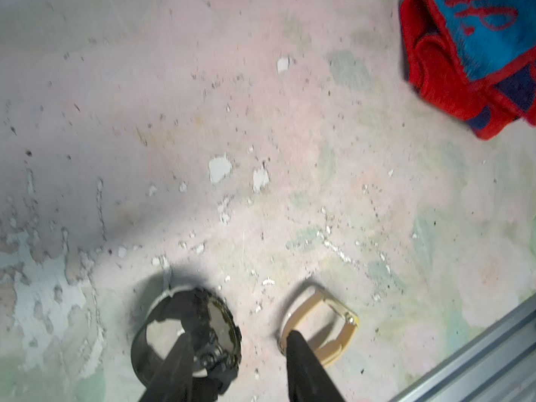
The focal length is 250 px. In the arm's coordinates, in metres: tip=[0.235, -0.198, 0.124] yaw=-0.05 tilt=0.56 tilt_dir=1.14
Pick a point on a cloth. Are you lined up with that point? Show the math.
Cloth: at (506, 31)
Where the gripper would land: (208, 265)
Error right in the image ≈ 0.249 m
Error up in the image ≈ 0.183 m
Image right, in the arm's axes = (cos(yaw), sin(yaw)) = (cos(-0.05), sin(-0.05)) = (0.999, -0.050)
Image up, in the arm's axes = (-sin(yaw), cos(yaw)) = (0.050, 0.999)
Move = error right × image right + error up × image up = 0.249 × (0.999, -0.050) + 0.183 × (0.050, 0.999) = (0.258, 0.170) m
Target = tip + move = (0.235, -0.198) + (0.258, 0.170) = (0.493, -0.028) m
Length of the move = √(0.258² + 0.170²) = 0.309 m
Lined up (within 0.02 m)? 0.309 ≥ 0.02, so no
